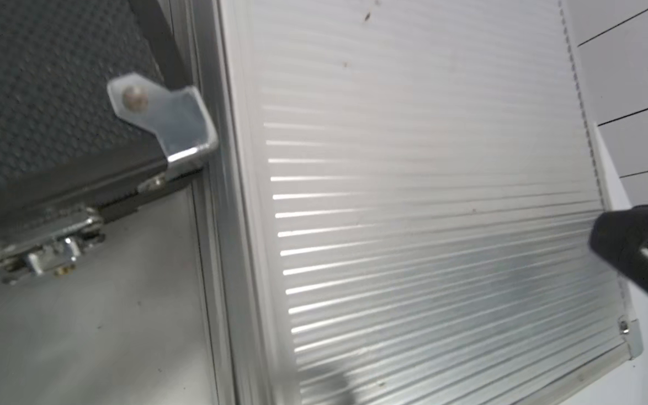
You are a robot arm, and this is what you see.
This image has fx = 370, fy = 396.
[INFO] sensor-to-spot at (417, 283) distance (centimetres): 12.1
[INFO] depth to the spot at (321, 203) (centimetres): 10.6
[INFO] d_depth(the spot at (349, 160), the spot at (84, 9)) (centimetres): 3.5
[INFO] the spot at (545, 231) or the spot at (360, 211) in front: spot at (360, 211)
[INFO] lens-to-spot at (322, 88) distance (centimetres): 11.3
